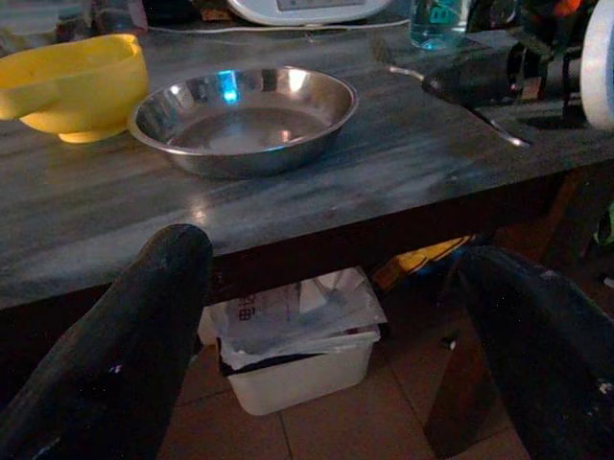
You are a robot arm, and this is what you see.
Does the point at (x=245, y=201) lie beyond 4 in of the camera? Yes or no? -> yes
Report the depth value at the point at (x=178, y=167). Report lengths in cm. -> around 24.7 cm
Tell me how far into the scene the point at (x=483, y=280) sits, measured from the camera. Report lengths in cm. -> around 9.1 cm
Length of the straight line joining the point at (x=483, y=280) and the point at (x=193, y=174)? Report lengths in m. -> around 0.209 m
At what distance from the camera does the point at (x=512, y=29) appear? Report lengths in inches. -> around 7.9 in
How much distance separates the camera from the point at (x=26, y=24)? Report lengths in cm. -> around 43.1 cm
